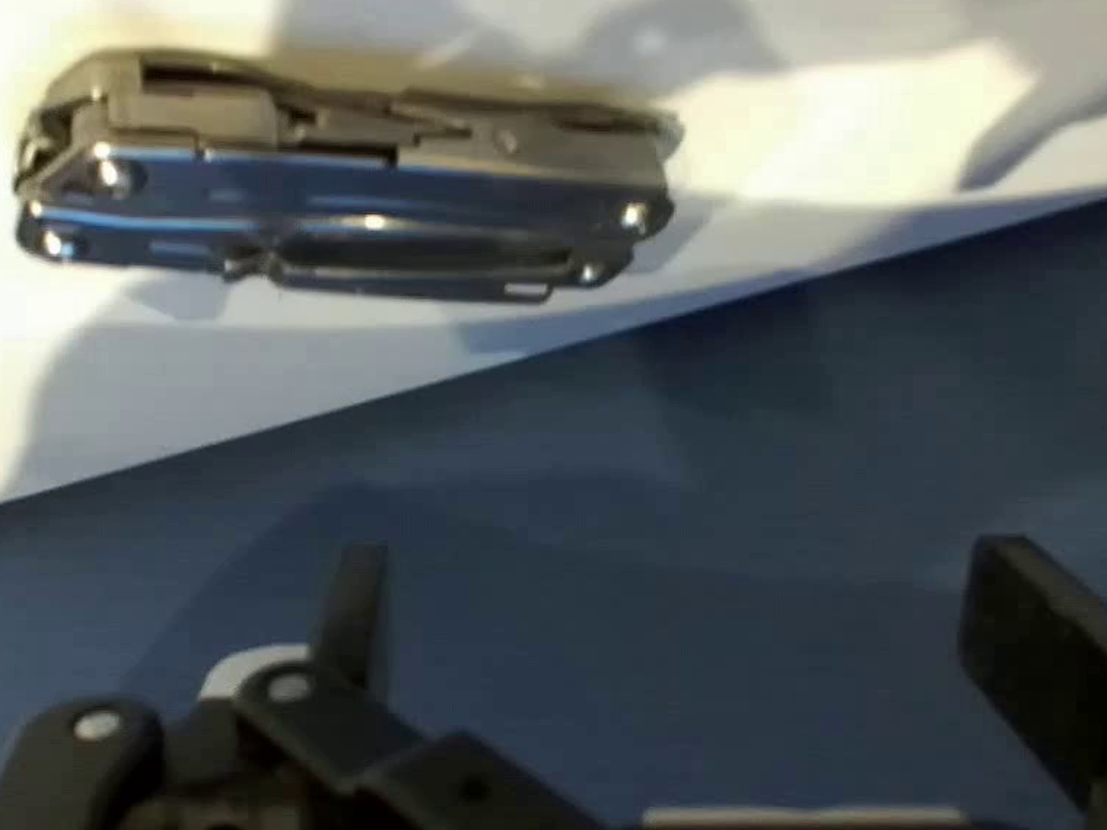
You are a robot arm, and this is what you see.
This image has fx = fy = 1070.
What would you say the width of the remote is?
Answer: 0.038 m
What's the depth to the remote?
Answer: 0.156 m
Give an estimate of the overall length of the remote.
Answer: 0.096 m
